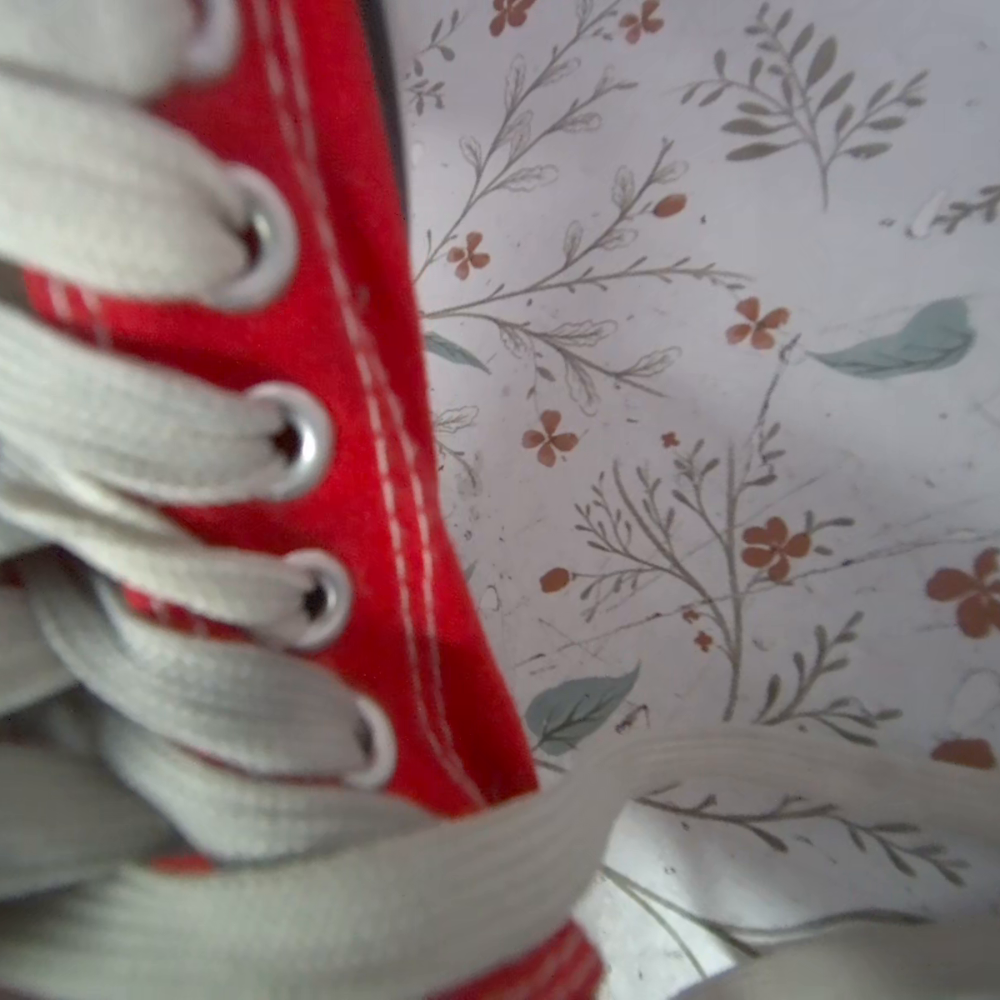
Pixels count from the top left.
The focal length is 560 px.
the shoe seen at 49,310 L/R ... left
